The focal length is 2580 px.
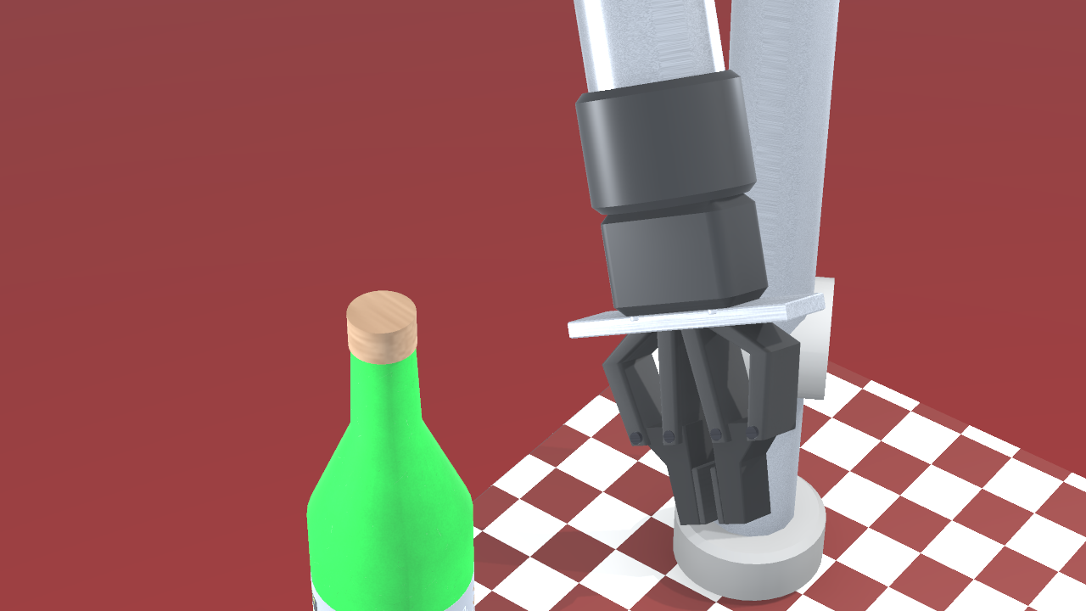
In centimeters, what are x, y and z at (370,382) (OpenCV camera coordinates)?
(-7.5, 3.3, 111.6)

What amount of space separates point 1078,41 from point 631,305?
260.2cm

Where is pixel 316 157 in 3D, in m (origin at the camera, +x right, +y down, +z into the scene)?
(-0.279, -0.182, 3.175)

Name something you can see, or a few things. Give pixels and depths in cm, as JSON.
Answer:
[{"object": "bottle", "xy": [389, 484], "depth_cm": 114.1}]

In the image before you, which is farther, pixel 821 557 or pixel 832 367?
pixel 832 367

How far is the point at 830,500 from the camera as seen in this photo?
1463mm

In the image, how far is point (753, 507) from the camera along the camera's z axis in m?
0.901

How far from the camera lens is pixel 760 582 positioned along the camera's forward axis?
4.545 feet

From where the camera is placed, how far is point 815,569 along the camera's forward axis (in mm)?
1408

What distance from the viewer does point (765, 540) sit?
1.385 m

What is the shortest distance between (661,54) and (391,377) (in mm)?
286

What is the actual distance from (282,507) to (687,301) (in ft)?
5.986

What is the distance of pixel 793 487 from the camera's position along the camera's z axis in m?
1.384

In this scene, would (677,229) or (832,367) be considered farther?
(832,367)

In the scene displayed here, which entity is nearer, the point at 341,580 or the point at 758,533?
the point at 341,580

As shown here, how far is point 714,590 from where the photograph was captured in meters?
1.396

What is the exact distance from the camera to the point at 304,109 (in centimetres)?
326.0

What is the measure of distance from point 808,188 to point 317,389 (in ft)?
5.406
